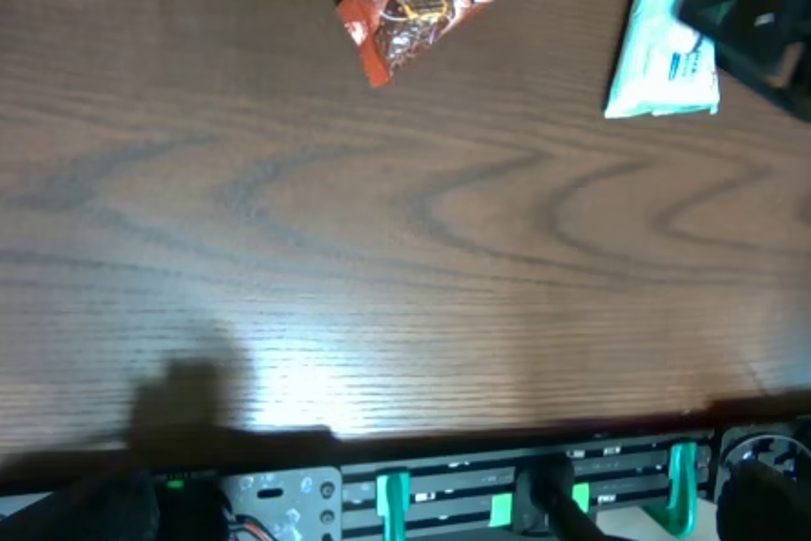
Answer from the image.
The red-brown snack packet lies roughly 13 inches from the fingertips.
